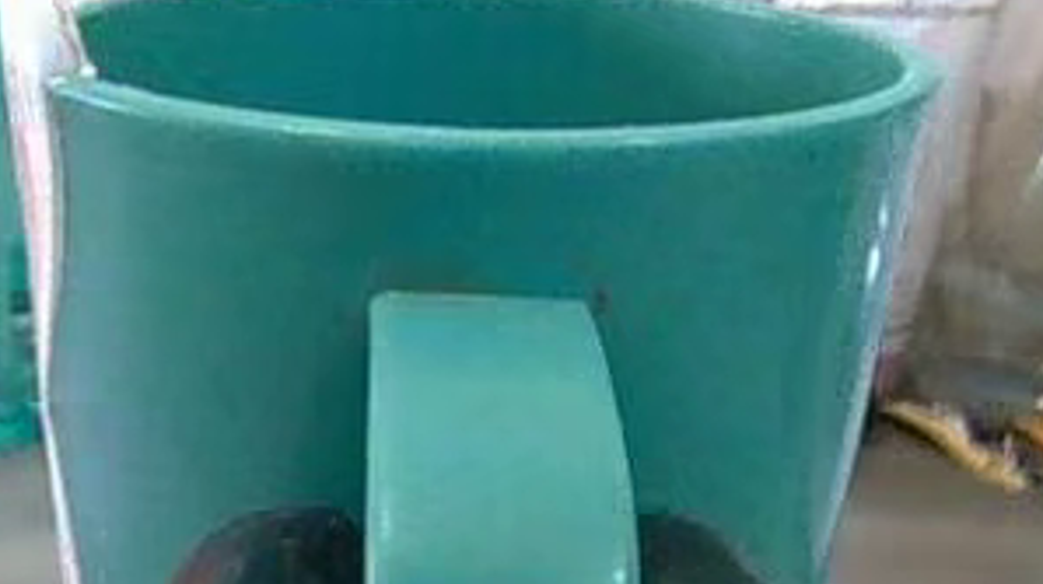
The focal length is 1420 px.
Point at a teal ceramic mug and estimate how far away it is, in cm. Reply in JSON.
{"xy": [498, 271], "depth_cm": 9.7}
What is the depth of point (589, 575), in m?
0.075
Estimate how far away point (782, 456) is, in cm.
11.7
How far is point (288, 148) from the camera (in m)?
0.094
